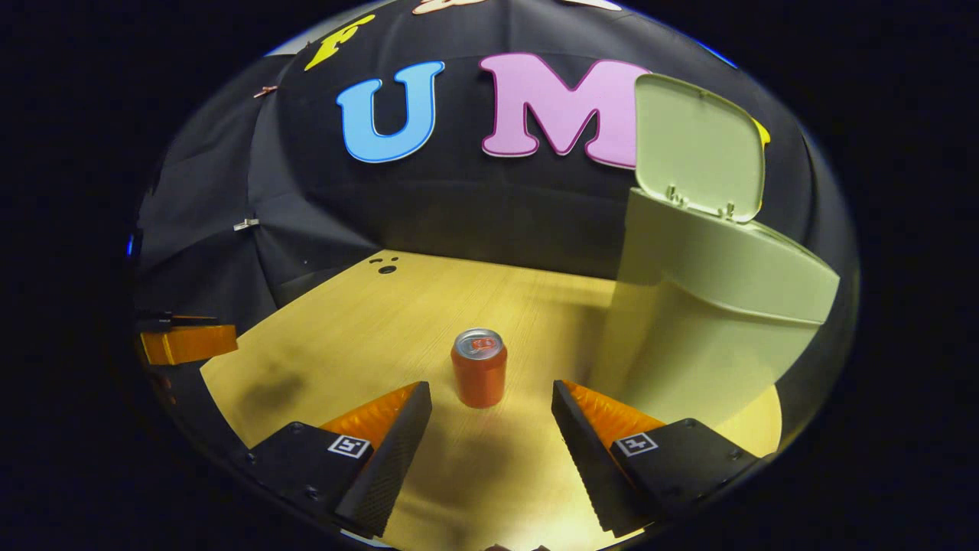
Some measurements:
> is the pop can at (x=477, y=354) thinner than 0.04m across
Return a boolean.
false
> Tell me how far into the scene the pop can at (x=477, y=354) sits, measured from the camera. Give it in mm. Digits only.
241
